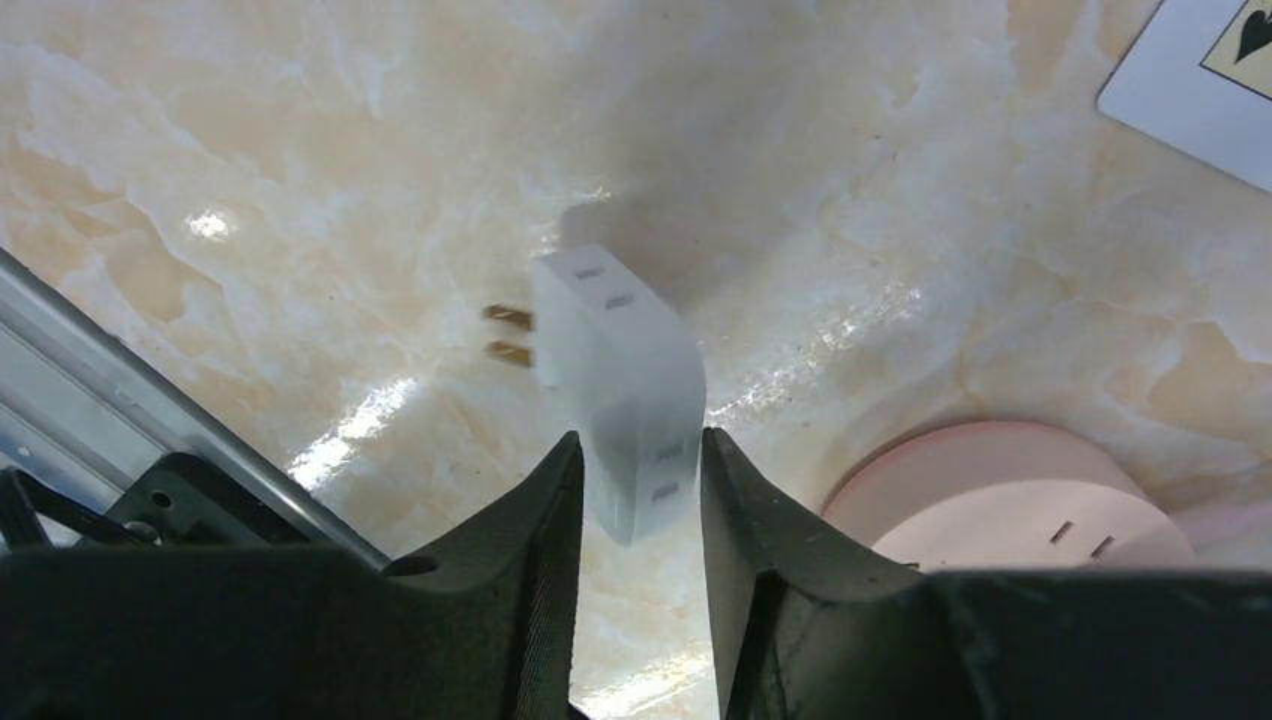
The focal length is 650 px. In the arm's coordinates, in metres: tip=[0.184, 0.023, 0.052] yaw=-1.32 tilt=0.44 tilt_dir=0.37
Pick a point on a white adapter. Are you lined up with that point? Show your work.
White adapter: at (611, 341)
Where the gripper would land: (646, 444)
Gap right in the image ≈ -0.007 m
Gap up in the image ≈ 0.030 m
Image right, in the arm's axes = (cos(yaw), sin(yaw)) = (cos(-1.32), sin(-1.32)) = (0.248, -0.969)
Image up, in the arm's axes = (-sin(yaw), cos(yaw)) = (0.969, 0.248)
Move = gap right · image right + gap up · image up = -0.007 · (0.248, -0.969) + 0.030 · (0.969, 0.248) = (0.027, 0.014) m
Target = tip + move = (0.184, 0.023) + (0.027, 0.014) = (0.211, 0.037) m
Distance to move = √(0.027² + 0.014²) = 0.030 m
Lined up (within 0.02 m)? 0.030 ≥ 0.02, so no
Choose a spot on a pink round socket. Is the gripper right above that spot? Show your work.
Pink round socket: at (992, 494)
Where the gripper would land: (646, 444)
Gap right in the image ≈ 0.088 m
Gap up in the image ≈ -0.020 m
Image right, in the arm's axes = (cos(yaw), sin(yaw)) = (cos(-1.32), sin(-1.32)) = (0.248, -0.969)
Image up, in the arm's axes = (-sin(yaw), cos(yaw)) = (0.969, 0.248)
Move = gap right · image right + gap up · image up = 0.088 · (0.248, -0.969) + (-0.020) · (0.969, 0.248) = (0.002, -0.090) m
Target = tip + move = (0.184, 0.023) + (0.002, -0.090) = (0.186, -0.067) m
Distance to move = √(0.002² + (-0.090)²) = 0.090 m
Lined up (within 0.02 m)? 0.090 ≥ 0.02, so no
